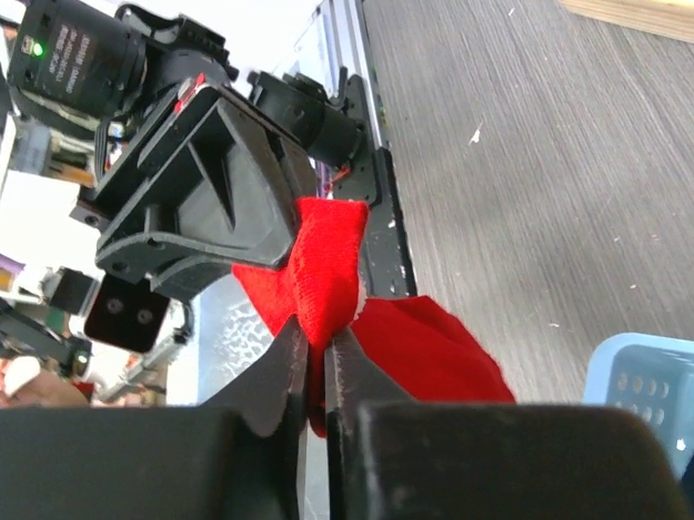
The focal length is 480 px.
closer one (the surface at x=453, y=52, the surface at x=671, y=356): the surface at x=671, y=356
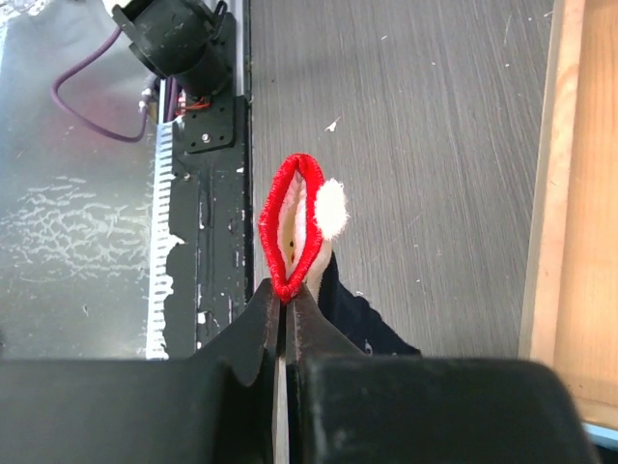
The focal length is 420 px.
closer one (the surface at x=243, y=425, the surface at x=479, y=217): the surface at x=243, y=425
